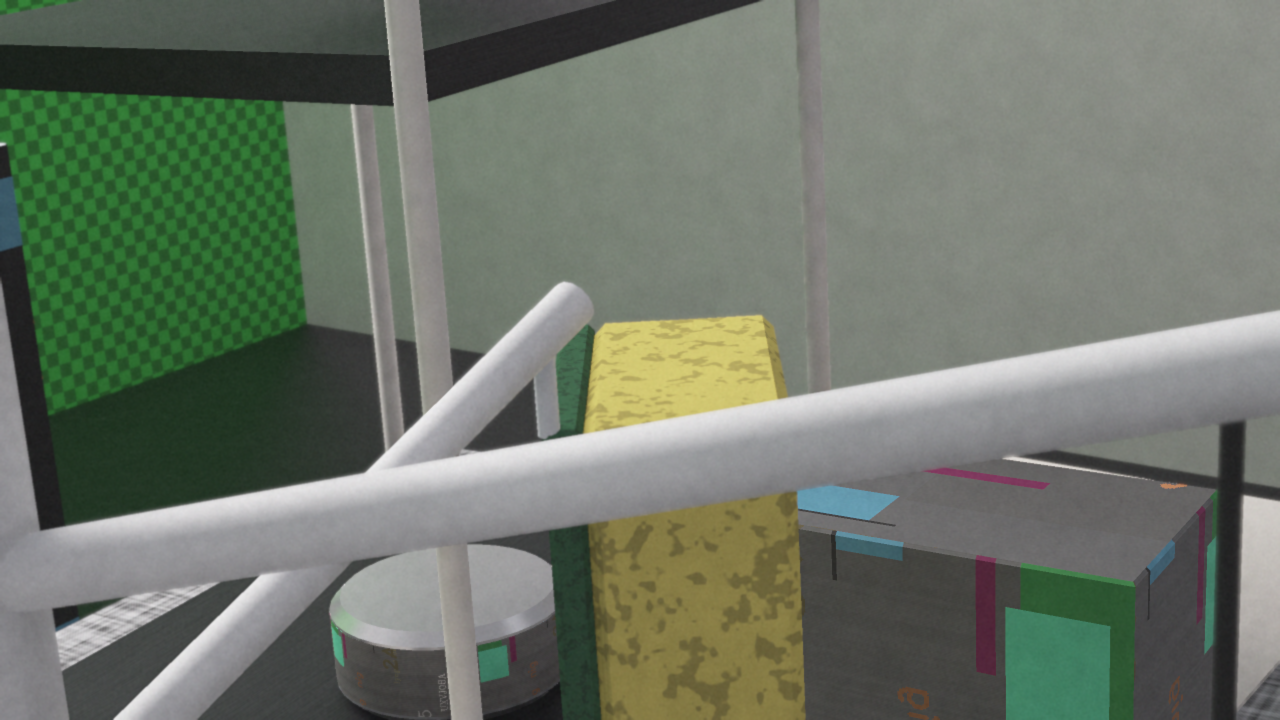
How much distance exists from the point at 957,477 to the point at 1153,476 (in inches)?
110.26

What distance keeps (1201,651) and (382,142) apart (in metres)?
3.687

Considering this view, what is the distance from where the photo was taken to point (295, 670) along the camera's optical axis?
2.411 ft

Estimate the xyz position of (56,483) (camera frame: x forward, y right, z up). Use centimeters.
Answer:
(120.8, -35.3, -7.5)

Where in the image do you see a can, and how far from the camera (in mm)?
(409, 634), 677 mm

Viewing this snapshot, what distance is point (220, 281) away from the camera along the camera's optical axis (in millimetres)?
4128

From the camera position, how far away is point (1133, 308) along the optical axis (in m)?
3.170

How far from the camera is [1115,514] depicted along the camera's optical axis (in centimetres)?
45.7

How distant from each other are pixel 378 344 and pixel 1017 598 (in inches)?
19.96

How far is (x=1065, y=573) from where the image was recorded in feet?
1.404

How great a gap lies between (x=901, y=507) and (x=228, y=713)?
0.326m

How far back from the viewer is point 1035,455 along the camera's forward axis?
3.303 meters

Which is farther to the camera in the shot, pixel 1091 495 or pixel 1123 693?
pixel 1091 495

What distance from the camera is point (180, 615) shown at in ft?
2.588

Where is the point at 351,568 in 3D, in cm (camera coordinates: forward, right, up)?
(82.5, -11.9, -8.6)

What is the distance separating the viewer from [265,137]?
417.6 cm

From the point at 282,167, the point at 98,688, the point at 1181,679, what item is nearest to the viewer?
the point at 1181,679

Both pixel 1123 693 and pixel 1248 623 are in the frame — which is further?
pixel 1248 623
